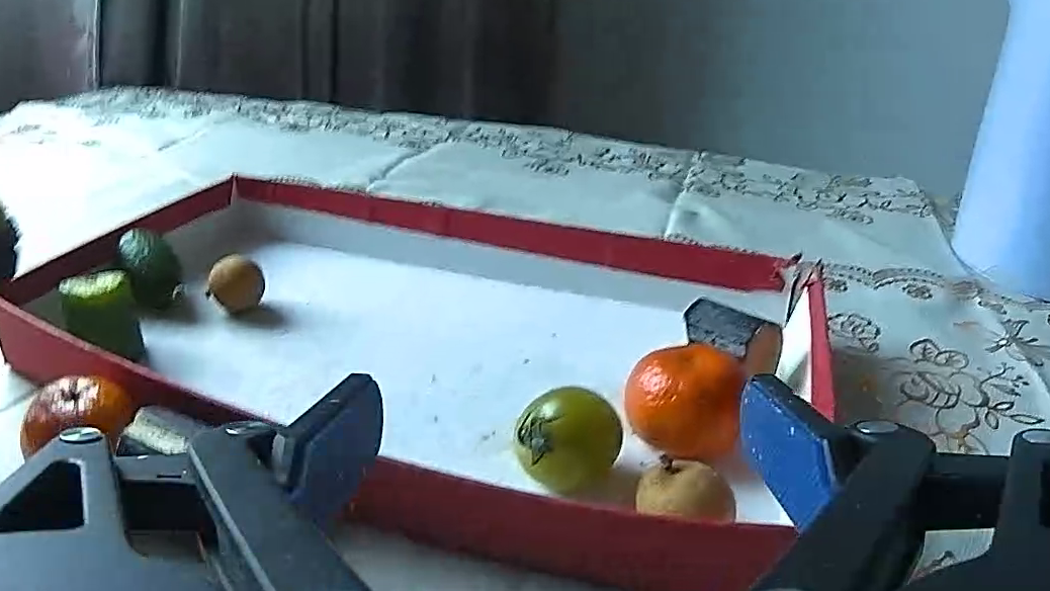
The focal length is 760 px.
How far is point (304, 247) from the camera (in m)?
0.39
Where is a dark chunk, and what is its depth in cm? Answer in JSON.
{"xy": [729, 328], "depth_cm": 27.8}
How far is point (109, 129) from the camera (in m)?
0.60
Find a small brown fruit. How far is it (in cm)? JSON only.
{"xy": [237, 282], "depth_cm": 31.1}
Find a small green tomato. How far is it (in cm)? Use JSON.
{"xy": [567, 439], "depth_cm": 21.8}
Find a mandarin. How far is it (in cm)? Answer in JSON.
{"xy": [684, 401], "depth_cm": 23.9}
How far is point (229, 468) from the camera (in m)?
0.08
